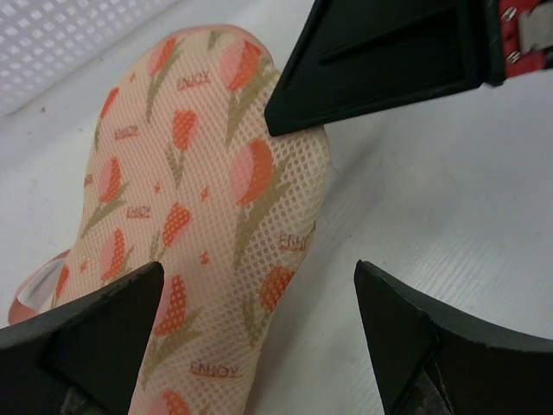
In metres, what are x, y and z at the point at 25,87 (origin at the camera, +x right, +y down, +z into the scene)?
(-0.221, -0.106, 0.287)

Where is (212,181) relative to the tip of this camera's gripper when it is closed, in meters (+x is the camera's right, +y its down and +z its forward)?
(-0.025, -0.038, 0.010)

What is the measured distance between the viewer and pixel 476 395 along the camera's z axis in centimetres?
6.3

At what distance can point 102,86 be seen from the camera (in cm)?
30.5

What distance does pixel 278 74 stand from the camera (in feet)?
0.50

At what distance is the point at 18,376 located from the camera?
62mm

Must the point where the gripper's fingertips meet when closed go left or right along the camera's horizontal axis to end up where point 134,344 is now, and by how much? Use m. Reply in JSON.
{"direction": "left", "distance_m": 0.042}

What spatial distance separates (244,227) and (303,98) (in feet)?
0.20

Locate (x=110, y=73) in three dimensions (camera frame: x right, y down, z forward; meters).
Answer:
(-0.159, -0.126, 0.308)

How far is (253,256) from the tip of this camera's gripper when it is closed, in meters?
0.006

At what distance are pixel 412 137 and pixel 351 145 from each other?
0.05 metres

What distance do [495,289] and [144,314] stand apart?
0.735 ft

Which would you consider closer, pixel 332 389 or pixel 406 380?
pixel 406 380

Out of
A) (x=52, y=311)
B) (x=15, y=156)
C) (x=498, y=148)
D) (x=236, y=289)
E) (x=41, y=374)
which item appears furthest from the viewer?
(x=15, y=156)

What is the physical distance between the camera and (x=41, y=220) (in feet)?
0.92

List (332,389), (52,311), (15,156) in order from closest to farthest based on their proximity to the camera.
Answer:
(52,311), (332,389), (15,156)

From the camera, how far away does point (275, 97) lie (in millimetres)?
135

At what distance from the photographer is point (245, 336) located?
0.521 feet

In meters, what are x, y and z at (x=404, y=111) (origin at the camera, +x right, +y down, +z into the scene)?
(0.097, -0.078, 0.266)

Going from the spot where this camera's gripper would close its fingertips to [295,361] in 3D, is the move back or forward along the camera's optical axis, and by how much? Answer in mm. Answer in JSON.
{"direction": "forward", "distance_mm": 84}

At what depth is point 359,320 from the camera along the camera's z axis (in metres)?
0.23

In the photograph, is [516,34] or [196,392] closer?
[516,34]

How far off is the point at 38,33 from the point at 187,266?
0.747 feet

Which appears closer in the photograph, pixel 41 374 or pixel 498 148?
pixel 41 374

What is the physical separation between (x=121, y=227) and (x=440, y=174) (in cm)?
22.3

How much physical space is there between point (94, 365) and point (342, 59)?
0.12 m

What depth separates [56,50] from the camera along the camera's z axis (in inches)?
10.76
